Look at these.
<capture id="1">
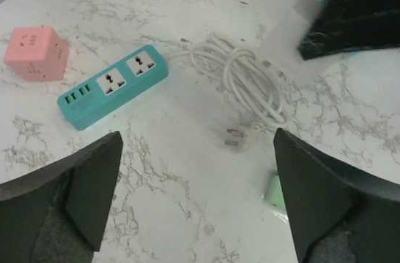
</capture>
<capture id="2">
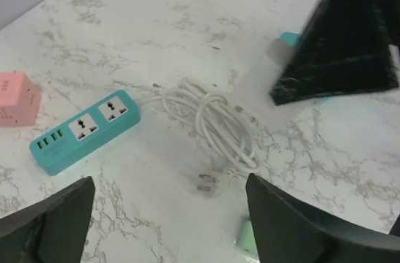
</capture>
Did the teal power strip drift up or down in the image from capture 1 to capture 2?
down
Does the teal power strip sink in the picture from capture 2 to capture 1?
no
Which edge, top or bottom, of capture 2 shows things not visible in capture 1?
top
